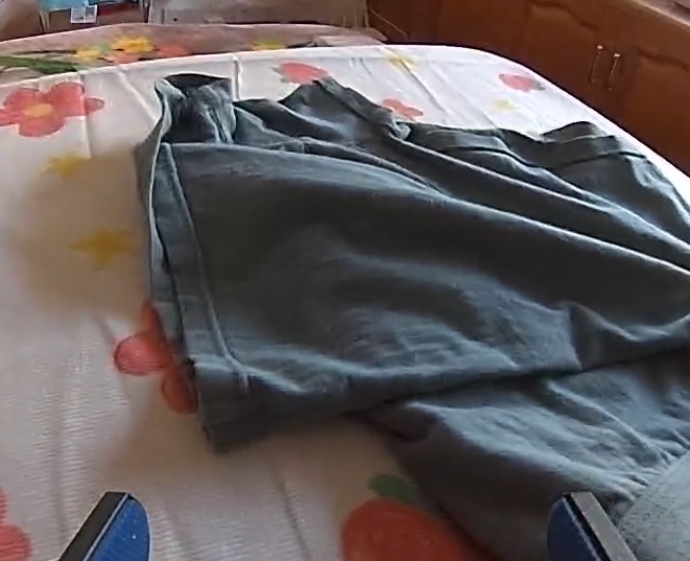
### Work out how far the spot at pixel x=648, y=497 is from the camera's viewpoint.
15.4 cm

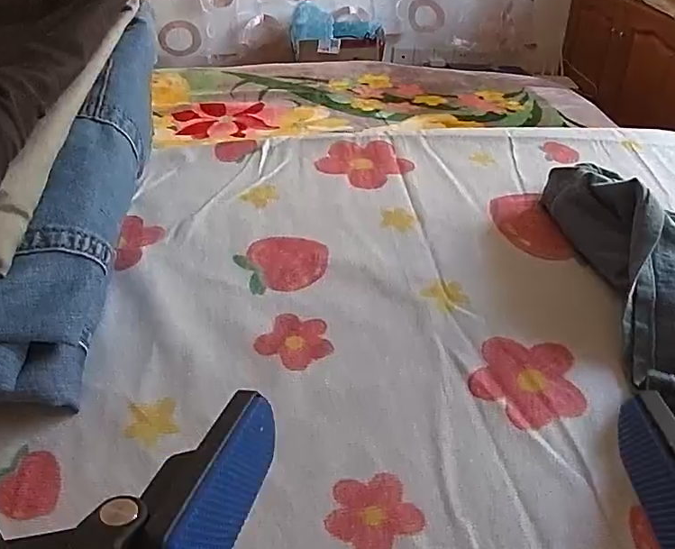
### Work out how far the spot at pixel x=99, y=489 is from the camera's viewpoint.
18.7 cm

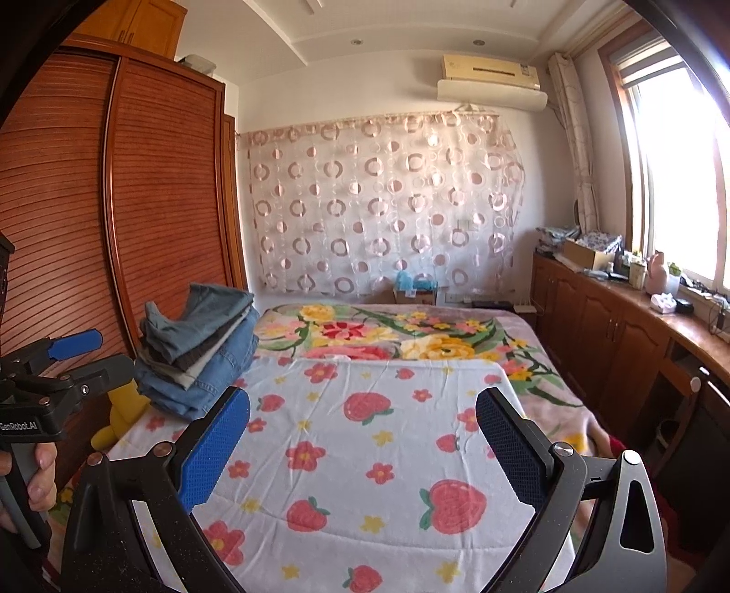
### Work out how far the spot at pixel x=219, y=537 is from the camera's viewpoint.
25.8 cm

